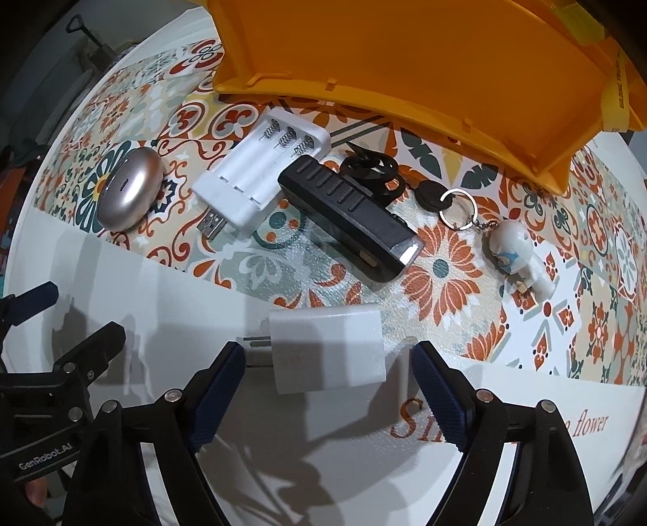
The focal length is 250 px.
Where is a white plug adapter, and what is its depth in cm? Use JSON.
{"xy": [327, 347], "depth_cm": 9.8}
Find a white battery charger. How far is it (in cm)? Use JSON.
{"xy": [263, 174], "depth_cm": 13.1}
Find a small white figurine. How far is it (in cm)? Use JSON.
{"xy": [519, 254], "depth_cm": 10.3}
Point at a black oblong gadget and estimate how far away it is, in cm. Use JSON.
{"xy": [347, 214], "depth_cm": 10.2}
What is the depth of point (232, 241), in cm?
13.1
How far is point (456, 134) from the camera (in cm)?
12.5
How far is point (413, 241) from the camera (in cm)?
9.9
